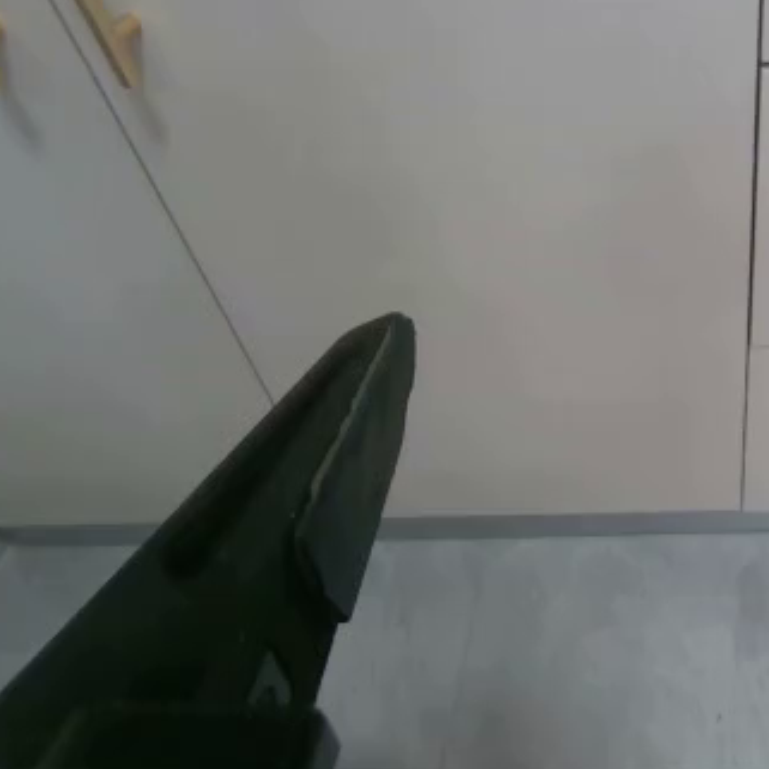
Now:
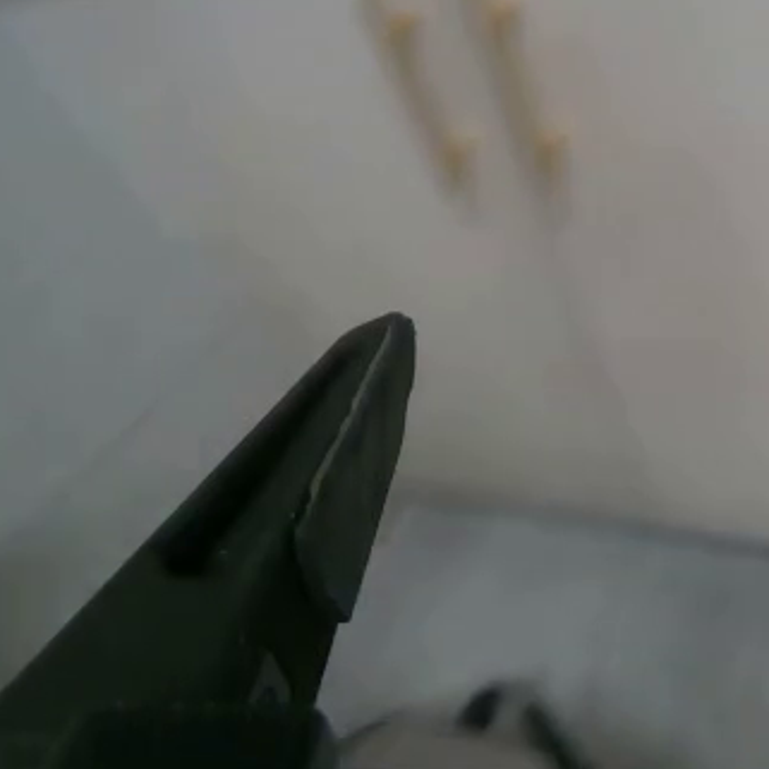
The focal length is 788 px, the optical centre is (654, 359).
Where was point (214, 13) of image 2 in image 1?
out of view
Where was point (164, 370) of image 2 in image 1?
out of view
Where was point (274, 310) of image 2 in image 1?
out of view
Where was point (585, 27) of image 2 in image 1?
out of view
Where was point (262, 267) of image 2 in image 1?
out of view
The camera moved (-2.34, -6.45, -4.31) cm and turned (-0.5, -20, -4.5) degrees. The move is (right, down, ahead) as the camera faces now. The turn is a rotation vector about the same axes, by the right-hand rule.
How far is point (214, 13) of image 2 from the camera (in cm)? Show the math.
In image 1: out of view, so can't triangulate
Depth by eye ~ 55.1 cm
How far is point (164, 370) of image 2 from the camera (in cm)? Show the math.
In image 1: out of view, so can't triangulate
Depth by eye ~ 81.9 cm
